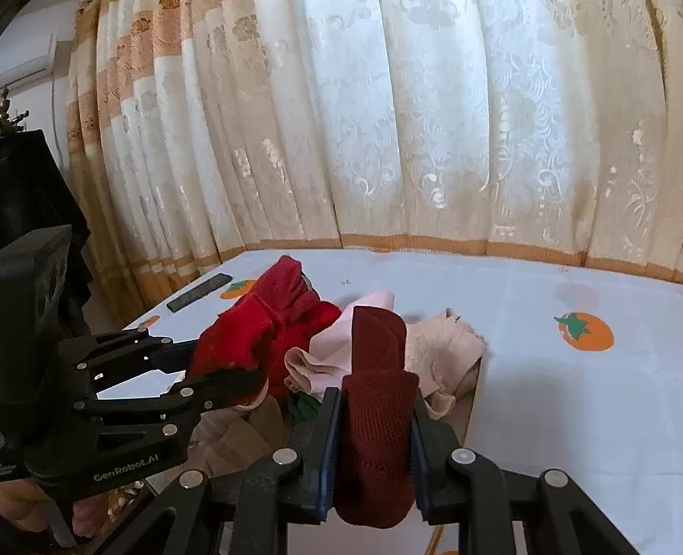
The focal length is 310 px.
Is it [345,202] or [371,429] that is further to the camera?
[345,202]

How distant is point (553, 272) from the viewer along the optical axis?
0.428m

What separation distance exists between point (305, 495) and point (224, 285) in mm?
646

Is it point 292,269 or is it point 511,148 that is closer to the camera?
point 292,269

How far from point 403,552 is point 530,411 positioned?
163 mm

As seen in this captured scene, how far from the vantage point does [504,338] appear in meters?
0.316

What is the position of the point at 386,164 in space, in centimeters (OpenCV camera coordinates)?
(7.9, -21.0, 54.5)

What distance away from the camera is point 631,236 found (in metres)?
0.341

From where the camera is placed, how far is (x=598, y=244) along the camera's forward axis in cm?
38.8

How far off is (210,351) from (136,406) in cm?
5.1

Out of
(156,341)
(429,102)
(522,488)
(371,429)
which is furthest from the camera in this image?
(429,102)

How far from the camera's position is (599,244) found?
0.388 metres

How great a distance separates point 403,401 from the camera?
0.093 metres

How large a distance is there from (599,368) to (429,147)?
16.59 inches

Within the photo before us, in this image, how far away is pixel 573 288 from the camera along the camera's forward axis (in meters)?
0.373

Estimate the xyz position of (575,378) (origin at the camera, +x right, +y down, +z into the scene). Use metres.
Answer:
(0.229, 0.093, 0.229)

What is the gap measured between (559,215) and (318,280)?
439mm

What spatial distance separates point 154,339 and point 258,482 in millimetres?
154

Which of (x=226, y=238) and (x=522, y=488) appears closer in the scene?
(x=522, y=488)

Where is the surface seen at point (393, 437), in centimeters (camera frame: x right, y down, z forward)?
(1.6, 4.9, 8.6)

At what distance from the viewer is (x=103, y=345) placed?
0.502ft

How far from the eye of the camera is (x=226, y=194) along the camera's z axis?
79.8 cm

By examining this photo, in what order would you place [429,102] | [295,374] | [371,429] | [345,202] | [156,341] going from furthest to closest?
1. [345,202]
2. [429,102]
3. [295,374]
4. [156,341]
5. [371,429]
